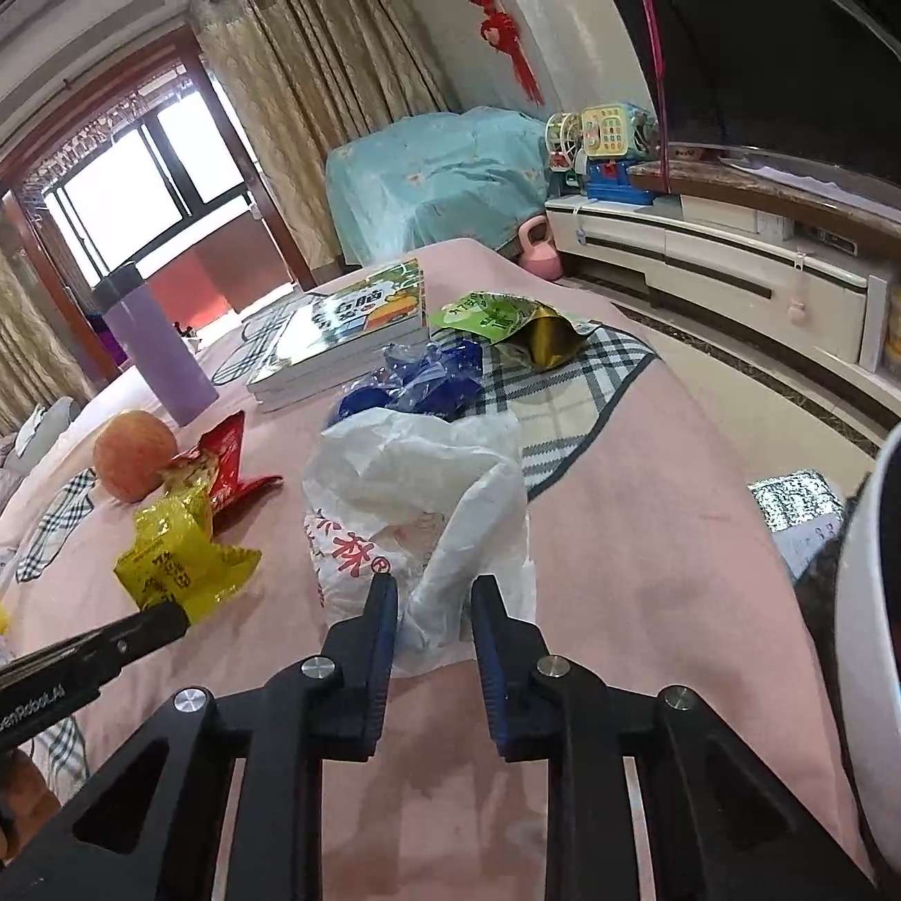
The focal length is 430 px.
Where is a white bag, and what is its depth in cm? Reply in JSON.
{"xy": [418, 498], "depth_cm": 14.0}
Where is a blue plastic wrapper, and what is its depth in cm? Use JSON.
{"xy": [430, 380], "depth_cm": 22.4}
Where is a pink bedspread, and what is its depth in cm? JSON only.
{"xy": [661, 574], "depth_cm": 13.4}
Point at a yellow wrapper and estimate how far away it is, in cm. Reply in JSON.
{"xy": [172, 561], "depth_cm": 15.9}
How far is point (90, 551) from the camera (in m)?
0.318
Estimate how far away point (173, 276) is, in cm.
286.0
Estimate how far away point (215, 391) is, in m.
0.448
